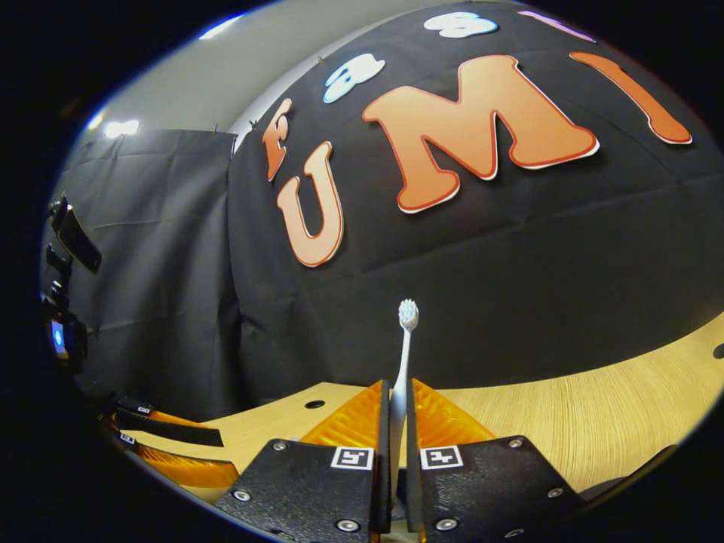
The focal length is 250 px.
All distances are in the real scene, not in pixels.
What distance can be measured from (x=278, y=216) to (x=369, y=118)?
448mm

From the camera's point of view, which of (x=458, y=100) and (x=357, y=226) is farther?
(x=357, y=226)

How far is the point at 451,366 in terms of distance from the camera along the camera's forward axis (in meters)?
0.40

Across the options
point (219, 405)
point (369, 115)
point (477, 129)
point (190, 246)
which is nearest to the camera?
point (477, 129)

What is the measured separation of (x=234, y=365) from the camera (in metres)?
0.68

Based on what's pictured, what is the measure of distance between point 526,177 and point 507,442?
1.188 ft

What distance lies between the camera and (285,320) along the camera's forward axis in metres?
0.71

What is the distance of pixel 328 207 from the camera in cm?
55.3

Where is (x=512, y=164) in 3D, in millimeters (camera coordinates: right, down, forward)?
(216, -186, 275)

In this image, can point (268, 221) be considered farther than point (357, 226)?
Yes

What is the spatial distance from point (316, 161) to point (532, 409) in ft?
2.44

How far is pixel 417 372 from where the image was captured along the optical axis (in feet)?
1.49

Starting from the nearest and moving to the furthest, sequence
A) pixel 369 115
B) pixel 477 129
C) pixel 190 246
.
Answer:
pixel 477 129 < pixel 369 115 < pixel 190 246

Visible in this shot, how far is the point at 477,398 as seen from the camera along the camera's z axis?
0.33 metres

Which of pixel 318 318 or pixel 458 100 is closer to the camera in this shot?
pixel 458 100

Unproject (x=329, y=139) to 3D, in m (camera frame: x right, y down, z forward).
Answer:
(-0.095, -0.379, 0.531)

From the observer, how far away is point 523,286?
0.985ft

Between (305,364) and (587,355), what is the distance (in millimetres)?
710

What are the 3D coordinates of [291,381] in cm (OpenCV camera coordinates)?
(-23.6, 39.2, 67.6)

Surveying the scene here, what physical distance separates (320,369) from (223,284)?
18.81 inches

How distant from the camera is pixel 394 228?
1.442 ft

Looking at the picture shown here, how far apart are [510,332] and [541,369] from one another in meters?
0.10

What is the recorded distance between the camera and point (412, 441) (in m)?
0.07
